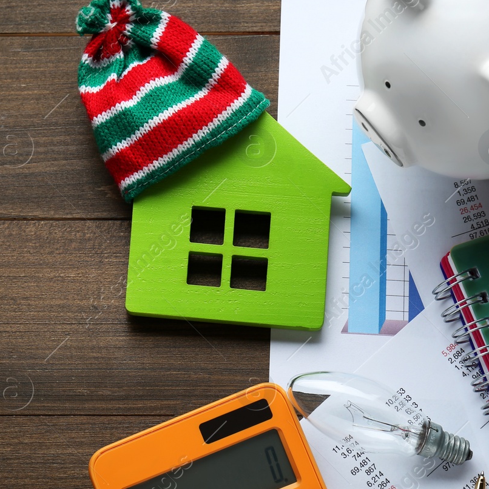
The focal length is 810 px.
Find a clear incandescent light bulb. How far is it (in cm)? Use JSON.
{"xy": [370, 417], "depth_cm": 42.6}
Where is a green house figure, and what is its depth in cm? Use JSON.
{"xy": [236, 235], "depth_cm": 45.3}
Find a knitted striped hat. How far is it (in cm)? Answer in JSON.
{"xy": [156, 91], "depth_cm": 43.8}
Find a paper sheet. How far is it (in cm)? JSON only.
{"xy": [366, 223], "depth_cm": 44.7}
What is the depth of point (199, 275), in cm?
44.9
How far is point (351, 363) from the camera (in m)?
0.439
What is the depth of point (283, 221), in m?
0.442
